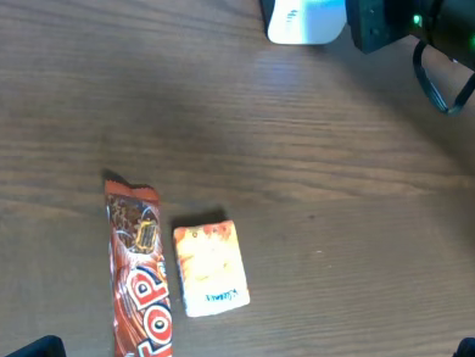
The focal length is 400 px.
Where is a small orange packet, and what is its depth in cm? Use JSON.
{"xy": [211, 268], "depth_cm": 33.3}
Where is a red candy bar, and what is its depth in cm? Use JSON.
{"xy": [139, 297], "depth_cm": 32.1}
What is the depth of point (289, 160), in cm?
41.3
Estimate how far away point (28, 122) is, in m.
0.353
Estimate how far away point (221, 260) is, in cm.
33.6
